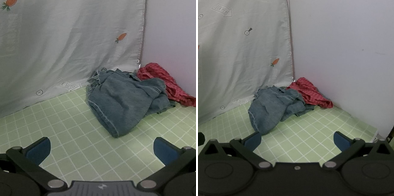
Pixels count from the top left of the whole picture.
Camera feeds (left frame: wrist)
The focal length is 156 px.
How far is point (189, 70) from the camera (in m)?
0.57
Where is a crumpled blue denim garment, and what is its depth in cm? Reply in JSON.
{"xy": [123, 102], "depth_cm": 51.7}
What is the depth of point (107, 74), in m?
0.65
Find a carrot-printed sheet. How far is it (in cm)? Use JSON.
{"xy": [39, 22], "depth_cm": 45.5}
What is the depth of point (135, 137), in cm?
45.7
